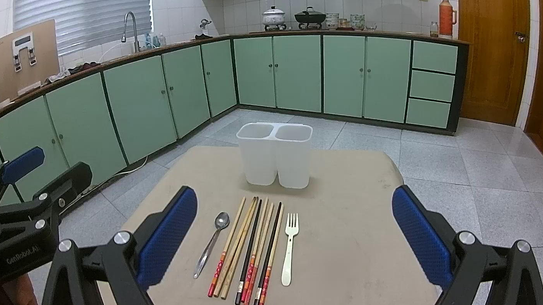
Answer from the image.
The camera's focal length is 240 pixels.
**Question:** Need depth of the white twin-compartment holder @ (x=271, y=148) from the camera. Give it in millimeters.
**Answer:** 474 mm

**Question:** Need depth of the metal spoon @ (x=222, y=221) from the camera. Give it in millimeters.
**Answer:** 408 mm

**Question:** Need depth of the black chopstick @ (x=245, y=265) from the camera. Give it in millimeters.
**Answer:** 320 mm

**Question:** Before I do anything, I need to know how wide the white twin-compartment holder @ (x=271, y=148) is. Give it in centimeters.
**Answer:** 14.5 cm

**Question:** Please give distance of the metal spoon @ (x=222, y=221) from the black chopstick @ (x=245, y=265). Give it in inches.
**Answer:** 4.5 in

